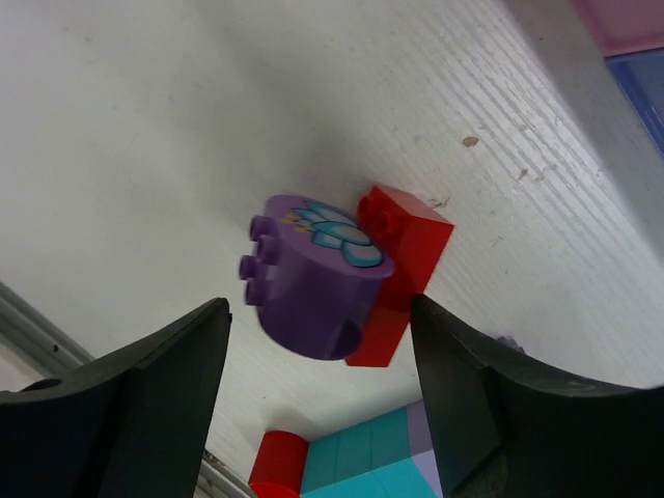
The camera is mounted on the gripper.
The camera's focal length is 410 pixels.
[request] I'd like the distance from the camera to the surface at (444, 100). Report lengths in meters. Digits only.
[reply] 0.152
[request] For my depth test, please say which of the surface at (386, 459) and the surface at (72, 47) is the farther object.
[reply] surface at (386, 459)
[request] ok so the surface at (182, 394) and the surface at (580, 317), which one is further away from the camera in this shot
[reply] surface at (580, 317)
